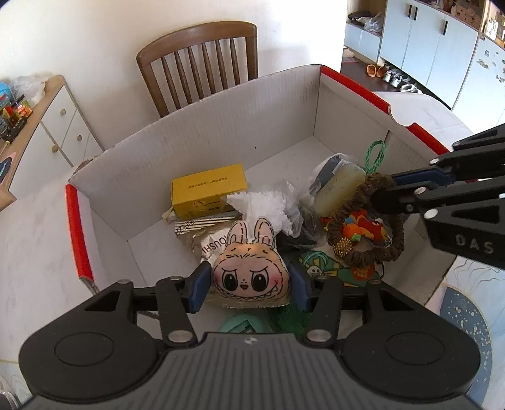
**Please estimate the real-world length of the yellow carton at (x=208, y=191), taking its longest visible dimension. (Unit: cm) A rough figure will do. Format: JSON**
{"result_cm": 7}

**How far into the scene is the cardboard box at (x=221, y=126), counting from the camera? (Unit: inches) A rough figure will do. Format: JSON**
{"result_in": 8}

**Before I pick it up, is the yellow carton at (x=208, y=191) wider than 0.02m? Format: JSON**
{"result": true}

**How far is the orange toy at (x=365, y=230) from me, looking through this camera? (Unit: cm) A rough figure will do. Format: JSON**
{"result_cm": 17}

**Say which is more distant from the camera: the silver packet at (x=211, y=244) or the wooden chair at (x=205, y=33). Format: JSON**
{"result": "wooden chair"}

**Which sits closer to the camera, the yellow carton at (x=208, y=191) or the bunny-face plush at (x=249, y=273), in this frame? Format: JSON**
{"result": "bunny-face plush"}

